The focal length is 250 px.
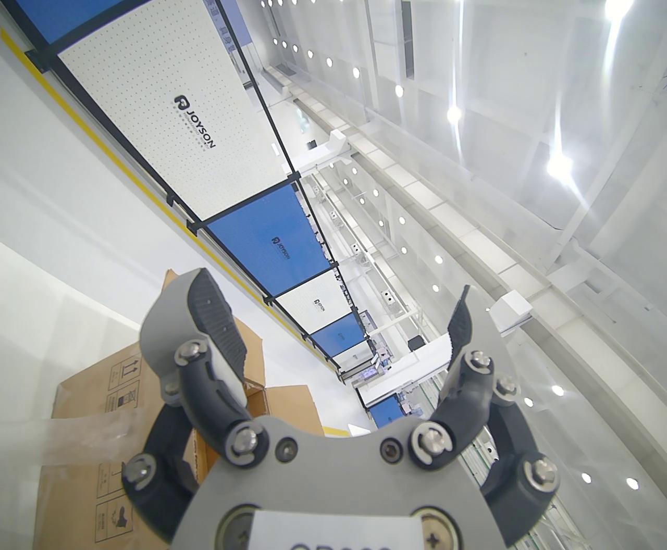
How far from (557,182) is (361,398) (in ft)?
20.207

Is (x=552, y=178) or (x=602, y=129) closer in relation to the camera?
(x=602, y=129)

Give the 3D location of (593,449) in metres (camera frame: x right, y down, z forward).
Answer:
(5.372, 3.726, 4.664)

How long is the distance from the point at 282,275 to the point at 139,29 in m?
2.476

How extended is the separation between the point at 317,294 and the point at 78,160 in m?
2.873

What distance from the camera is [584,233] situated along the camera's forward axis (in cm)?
416.0

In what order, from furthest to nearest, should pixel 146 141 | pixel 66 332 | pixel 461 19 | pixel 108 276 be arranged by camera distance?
pixel 461 19
pixel 146 141
pixel 108 276
pixel 66 332

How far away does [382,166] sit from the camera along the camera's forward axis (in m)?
7.389

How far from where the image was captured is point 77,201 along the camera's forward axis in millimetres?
1239

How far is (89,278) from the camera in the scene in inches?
44.05

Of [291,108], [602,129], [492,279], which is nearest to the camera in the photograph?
[602,129]

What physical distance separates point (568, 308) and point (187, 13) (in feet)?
21.721

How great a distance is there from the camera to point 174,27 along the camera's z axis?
1.449 meters

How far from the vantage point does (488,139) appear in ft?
16.129

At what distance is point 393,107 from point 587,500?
430.65 inches

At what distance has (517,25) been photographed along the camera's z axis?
342.5 cm

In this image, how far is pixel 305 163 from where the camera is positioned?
25.048 feet

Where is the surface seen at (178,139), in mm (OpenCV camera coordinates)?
(-1237, -1035, 1832)

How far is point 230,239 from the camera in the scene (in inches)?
102.57

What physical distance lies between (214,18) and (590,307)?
21.756 feet

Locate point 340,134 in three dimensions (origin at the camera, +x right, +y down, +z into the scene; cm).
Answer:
(0.8, -435.8, 764.6)

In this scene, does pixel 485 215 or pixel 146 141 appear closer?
pixel 146 141

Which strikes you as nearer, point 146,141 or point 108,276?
point 108,276
